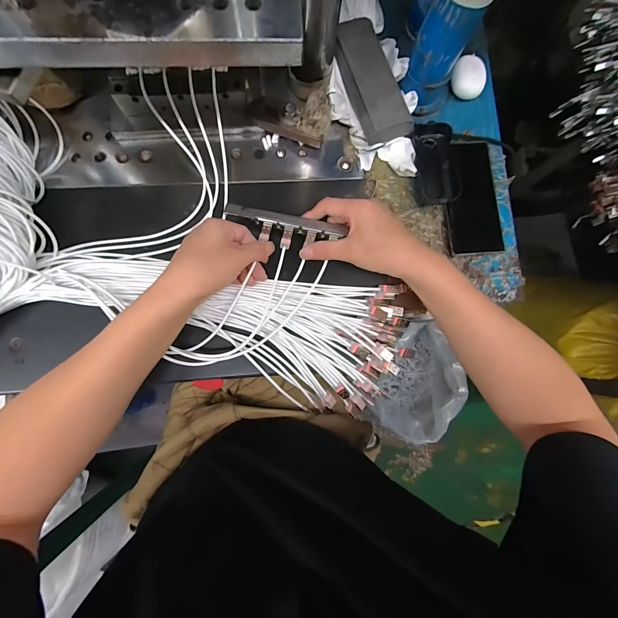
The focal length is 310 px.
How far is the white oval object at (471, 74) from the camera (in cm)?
43.1
